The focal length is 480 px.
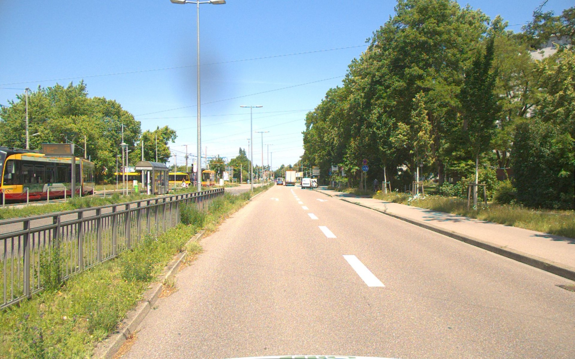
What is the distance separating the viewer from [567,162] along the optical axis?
21923 mm

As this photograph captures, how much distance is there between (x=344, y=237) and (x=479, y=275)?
5126 mm

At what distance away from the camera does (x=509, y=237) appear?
12.0 meters

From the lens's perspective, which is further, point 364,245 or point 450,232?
point 450,232

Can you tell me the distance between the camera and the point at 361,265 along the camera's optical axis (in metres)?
8.74

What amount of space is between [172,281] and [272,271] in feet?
6.51

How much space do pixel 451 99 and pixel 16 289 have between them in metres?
33.1

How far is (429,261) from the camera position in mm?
9375

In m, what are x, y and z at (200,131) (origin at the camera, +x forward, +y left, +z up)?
(20.43, 3.89, 1.83)

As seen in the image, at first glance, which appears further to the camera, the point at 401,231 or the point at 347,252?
the point at 401,231

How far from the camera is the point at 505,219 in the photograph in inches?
631

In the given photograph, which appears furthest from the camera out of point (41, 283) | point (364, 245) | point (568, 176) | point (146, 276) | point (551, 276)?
point (568, 176)

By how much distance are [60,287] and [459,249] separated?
8288 mm

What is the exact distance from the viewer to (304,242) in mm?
11782

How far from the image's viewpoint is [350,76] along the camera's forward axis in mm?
68462

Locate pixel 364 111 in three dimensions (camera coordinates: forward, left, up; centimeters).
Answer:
(5263, -790, 675)

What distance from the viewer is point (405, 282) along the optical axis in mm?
7387

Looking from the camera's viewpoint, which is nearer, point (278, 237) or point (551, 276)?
point (551, 276)

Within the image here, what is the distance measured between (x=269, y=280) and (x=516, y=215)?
37.6ft

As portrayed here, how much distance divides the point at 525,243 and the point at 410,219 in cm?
730

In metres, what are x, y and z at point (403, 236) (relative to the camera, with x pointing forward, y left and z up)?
(13.29, -3.07, -1.58)

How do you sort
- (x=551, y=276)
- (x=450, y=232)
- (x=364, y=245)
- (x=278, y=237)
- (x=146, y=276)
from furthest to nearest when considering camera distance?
(x=450, y=232), (x=278, y=237), (x=364, y=245), (x=551, y=276), (x=146, y=276)

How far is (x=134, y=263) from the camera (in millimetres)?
6584
